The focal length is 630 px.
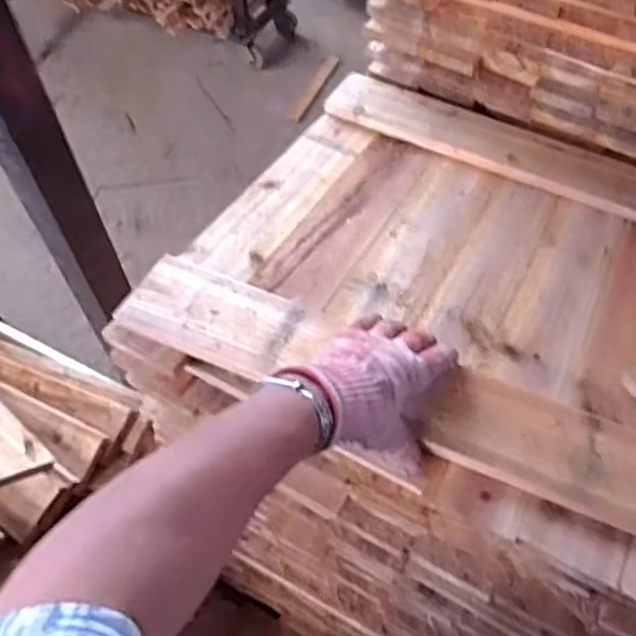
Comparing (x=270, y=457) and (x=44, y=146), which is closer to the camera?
(x=270, y=457)

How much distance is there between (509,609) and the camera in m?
0.62

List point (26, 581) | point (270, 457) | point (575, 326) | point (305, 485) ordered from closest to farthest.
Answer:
point (26, 581), point (270, 457), point (575, 326), point (305, 485)

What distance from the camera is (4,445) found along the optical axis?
0.96 meters

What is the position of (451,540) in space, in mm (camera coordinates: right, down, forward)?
(130, 206, 621)

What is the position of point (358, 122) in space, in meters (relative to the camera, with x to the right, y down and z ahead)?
(0.054, -0.258, 0.802)

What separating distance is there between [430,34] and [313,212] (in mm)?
291

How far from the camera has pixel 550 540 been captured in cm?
50.0

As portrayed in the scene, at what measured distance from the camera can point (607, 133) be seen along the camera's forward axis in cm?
73.8

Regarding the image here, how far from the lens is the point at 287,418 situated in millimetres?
415

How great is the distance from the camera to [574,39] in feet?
2.19

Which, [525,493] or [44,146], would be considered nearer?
[525,493]

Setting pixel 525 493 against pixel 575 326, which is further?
pixel 575 326

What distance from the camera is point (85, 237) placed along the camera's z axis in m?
0.73

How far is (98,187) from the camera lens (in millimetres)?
2368

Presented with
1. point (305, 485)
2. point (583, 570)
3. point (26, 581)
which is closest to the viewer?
point (26, 581)

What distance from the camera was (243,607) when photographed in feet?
4.26

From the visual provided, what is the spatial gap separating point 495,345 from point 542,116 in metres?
0.35

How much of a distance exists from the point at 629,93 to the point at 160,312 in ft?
1.89

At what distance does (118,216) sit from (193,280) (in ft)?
5.88

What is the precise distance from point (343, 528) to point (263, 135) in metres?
2.03

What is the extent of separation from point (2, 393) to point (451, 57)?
81.2 cm

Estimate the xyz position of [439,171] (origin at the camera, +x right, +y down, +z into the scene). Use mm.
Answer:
(152, -183, 753)
